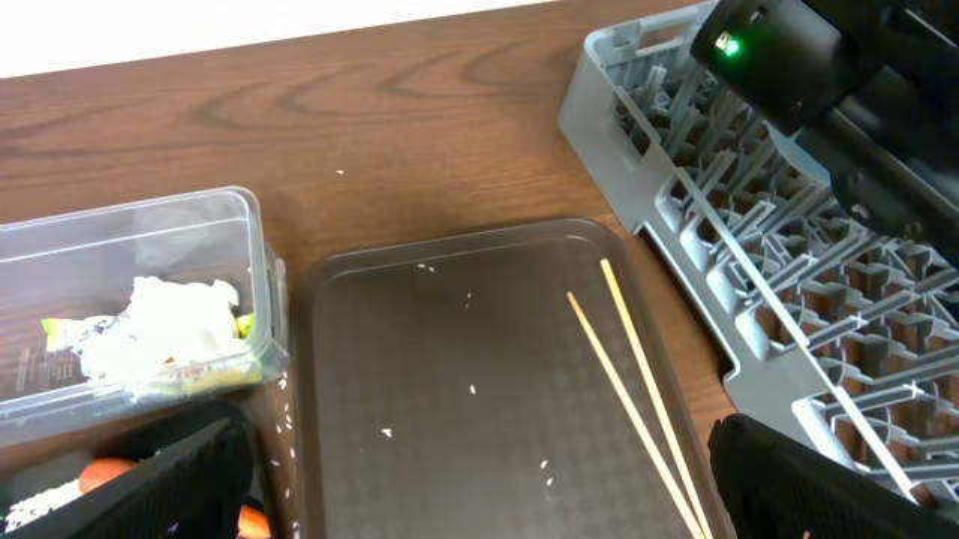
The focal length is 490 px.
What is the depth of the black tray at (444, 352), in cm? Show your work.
True span ~ 30.8 cm
Edges: (296, 389), (674, 377)
Span in pixels = sqrt((674 - 296)**2 + (389 - 377)**2) = 378 px
Depth = focal length * true span / span in pixels = 490 * 30.8 / 378 = 39.9 cm
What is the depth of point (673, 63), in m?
0.521
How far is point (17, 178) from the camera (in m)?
0.463
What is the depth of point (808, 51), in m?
0.179
